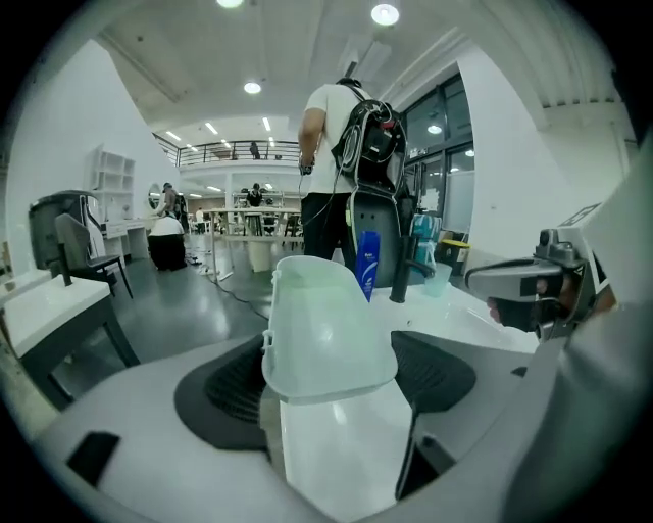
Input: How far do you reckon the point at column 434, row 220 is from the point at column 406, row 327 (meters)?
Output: 2.29 meters.
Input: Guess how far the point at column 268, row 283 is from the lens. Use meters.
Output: 1.47 meters.
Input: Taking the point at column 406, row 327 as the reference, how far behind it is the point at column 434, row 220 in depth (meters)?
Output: 1.67 meters.
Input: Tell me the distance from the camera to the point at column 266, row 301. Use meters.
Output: 1.16 meters.
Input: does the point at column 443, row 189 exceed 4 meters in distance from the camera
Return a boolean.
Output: False
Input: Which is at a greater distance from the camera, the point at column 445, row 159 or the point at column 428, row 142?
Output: The point at column 428, row 142.
